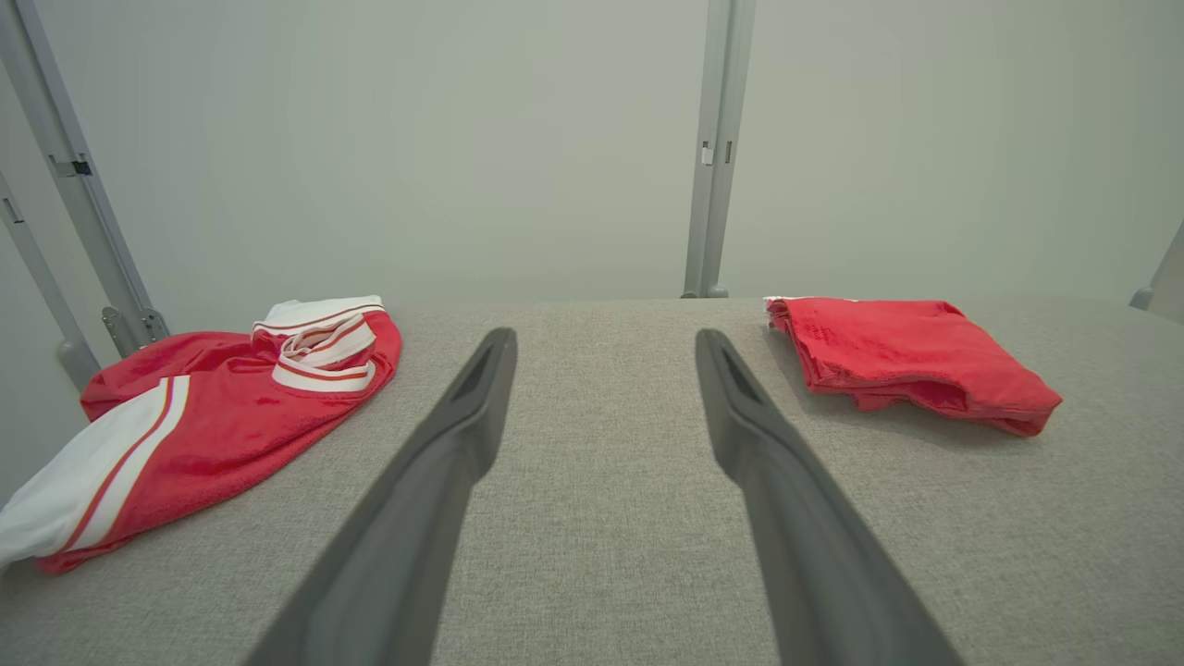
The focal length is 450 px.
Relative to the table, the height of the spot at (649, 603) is zero centimetres.
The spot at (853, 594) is seventeen centimetres above the table.
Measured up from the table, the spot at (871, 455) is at zero centimetres.
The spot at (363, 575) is seventeen centimetres above the table.
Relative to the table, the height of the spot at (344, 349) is four centimetres.
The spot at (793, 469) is seventeen centimetres above the table.
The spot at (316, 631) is seventeen centimetres above the table.
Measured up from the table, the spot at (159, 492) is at two centimetres.
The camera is twenty-two centimetres above the table.
